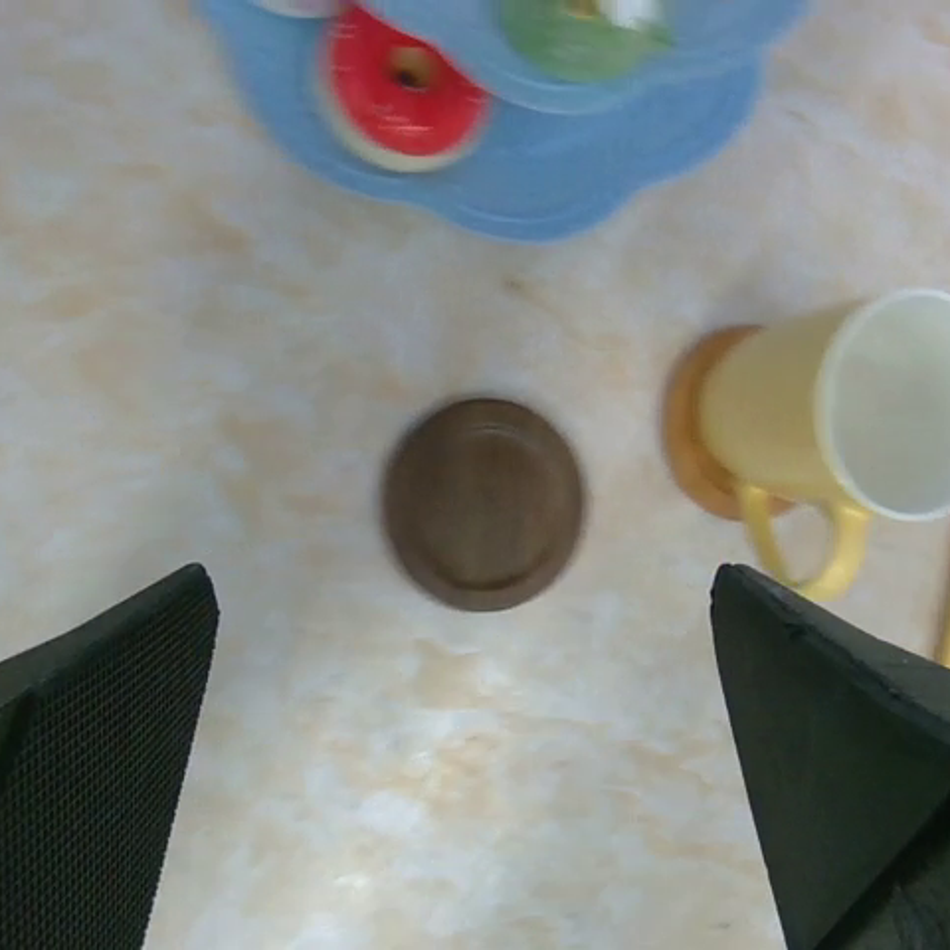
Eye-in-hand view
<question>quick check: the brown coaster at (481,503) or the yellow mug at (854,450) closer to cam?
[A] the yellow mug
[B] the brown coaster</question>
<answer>A</answer>
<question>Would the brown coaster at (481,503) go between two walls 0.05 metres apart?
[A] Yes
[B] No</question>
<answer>B</answer>
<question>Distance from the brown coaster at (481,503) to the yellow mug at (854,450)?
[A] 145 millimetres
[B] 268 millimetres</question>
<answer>A</answer>
